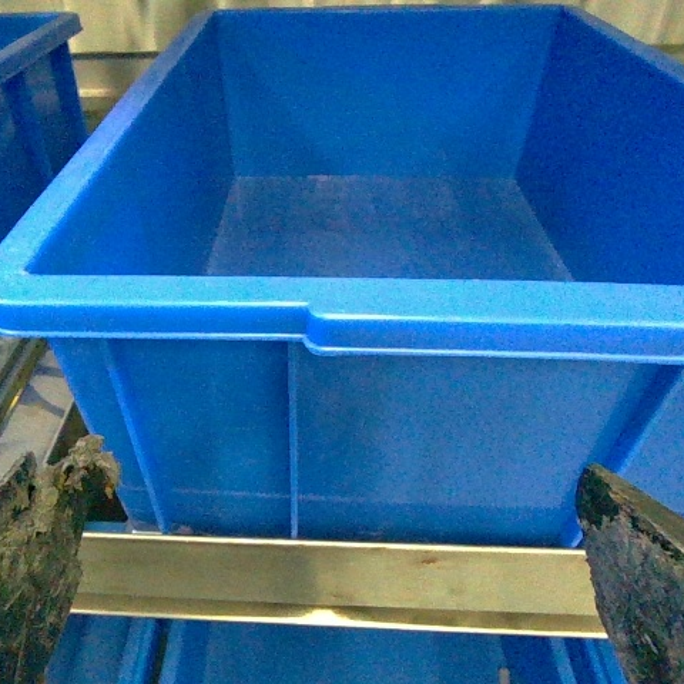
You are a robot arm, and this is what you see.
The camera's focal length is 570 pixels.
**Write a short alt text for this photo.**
An empty blue plastic bin sits on a metal rack, seen from a robot gripper's camera.

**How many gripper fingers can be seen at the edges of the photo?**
Two

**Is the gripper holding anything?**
No, the gripper's fingers are apart with nothing held between them.

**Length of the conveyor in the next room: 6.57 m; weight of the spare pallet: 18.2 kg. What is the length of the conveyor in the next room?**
6.57 m

**How much more forward travel do the fingers need to be level with the rectangular blue box at (358, 305)?**
8.0 cm

**is the rectangular blue box at (358, 305) more right than the gripper fingers
Answer yes or no.**
yes

